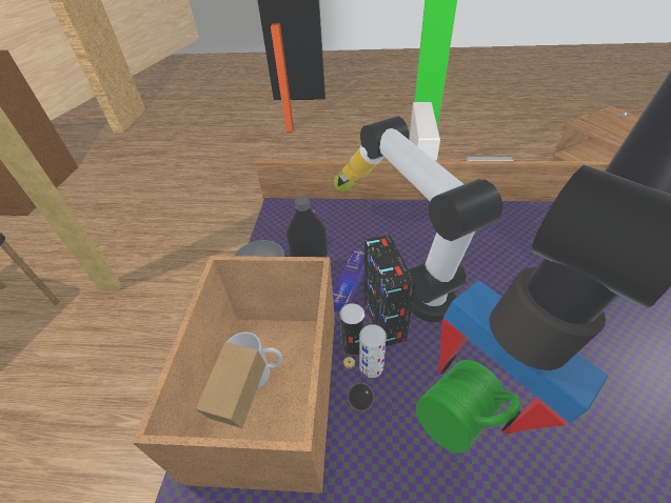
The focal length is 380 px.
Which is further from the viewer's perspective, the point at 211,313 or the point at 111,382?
the point at 111,382

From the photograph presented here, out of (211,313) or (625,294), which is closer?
(625,294)

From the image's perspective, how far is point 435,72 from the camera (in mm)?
2088

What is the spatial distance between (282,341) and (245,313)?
11.9 cm

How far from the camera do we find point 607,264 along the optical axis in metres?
0.249

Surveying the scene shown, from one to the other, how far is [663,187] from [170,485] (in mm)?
838

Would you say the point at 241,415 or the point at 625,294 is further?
the point at 241,415

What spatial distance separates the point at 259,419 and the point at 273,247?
0.489 meters

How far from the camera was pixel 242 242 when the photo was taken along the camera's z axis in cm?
221.4

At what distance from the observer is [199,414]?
741 mm

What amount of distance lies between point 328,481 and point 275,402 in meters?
0.186

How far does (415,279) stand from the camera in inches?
34.90

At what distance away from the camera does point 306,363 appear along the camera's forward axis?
85.9 centimetres

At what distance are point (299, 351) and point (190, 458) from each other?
34.3 cm

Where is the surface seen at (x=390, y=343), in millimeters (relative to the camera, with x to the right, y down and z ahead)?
(128, 215, 880)

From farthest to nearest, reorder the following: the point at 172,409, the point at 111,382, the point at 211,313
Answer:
the point at 111,382
the point at 211,313
the point at 172,409

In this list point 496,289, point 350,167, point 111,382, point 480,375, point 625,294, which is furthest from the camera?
point 111,382

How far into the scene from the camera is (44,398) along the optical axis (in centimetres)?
157.7

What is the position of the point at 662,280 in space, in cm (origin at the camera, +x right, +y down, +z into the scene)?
(20.0, 1.8, 23.1)

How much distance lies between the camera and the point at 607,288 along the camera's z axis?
270 millimetres

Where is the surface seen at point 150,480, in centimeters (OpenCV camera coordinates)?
(-65.9, 81.5, 133.8)

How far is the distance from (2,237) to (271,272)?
1.548 m

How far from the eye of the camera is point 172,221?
2.386 meters
